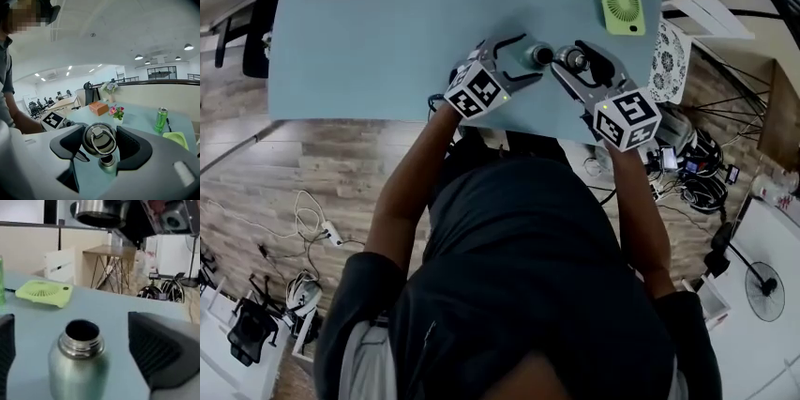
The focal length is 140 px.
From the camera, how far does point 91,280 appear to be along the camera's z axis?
6.283 feet

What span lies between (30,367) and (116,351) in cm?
16.1

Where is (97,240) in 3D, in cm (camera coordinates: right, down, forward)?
(-2.2, -87.1, 200.0)

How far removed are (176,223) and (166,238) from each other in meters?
3.296

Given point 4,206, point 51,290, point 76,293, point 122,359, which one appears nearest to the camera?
point 122,359

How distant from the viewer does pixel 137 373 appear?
0.850ft

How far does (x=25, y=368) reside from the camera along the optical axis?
0.230 metres

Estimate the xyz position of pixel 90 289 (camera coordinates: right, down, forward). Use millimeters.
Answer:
(-36, -39, 563)

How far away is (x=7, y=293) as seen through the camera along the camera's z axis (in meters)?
0.443

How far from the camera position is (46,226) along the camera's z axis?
89.0 centimetres

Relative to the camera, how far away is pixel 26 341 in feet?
0.928

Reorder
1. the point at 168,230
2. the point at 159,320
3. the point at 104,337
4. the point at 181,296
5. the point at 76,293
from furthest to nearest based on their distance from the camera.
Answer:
the point at 181,296, the point at 76,293, the point at 104,337, the point at 168,230, the point at 159,320

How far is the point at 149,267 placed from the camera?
335.6 centimetres

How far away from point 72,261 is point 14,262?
0.441 metres

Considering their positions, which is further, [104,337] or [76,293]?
[76,293]

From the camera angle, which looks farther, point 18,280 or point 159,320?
point 18,280

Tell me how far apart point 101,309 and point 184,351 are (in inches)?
15.32

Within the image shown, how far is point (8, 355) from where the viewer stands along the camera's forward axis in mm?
80

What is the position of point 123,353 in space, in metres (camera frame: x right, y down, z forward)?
(0.047, 0.107, 0.298)

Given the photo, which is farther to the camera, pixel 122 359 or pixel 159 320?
pixel 122 359

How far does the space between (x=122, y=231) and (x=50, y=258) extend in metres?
0.658

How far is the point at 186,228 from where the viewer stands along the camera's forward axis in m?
0.151

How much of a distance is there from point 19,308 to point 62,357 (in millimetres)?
303
